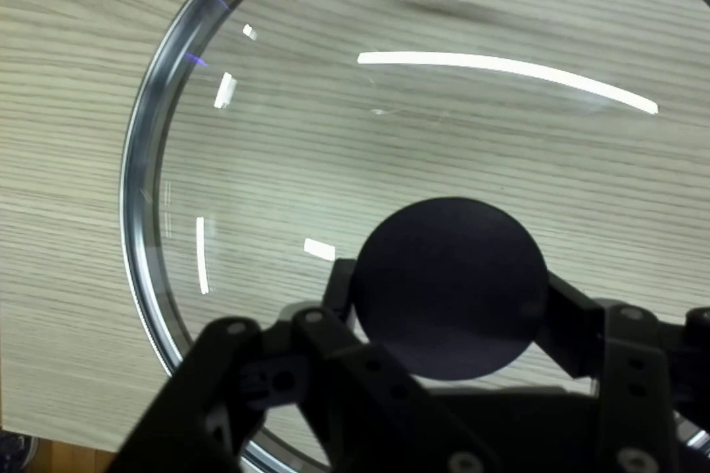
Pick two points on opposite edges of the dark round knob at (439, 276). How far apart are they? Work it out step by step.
True span ≈ 5.4 cm
Edges: (378, 226), (526, 347)
Span in the image = sqrt((526 - 378)^2 + (347 - 226)^2) = 191 px
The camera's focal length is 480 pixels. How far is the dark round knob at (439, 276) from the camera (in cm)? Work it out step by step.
Distance from the camera = focal length * true span / span in the image = 480 * 5.4 / 191 = 13.6 cm
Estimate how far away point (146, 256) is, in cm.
21.5
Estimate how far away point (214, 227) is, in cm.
27.9
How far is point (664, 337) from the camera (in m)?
0.12
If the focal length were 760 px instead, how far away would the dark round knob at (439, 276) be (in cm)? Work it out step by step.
Distance from the camera = focal length * true span / span in the image = 760 * 5.4 / 191 = 21.5 cm
